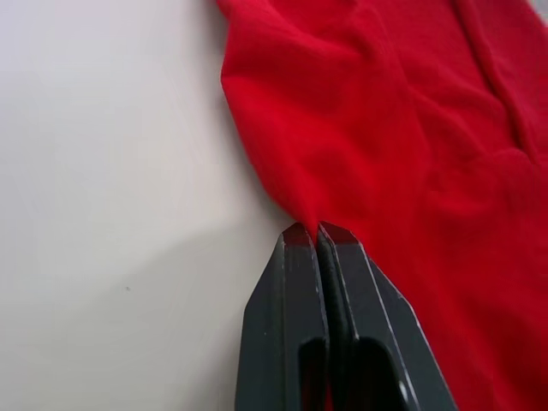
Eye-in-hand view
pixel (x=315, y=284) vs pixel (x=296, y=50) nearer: Pixel (x=315, y=284).
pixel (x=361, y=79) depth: 12.7 cm.
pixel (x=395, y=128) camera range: 12.6 cm.
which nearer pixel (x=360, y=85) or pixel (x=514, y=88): Pixel (x=360, y=85).
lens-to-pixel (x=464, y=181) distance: 12.9 cm.
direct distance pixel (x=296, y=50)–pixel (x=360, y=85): 2.9 cm.
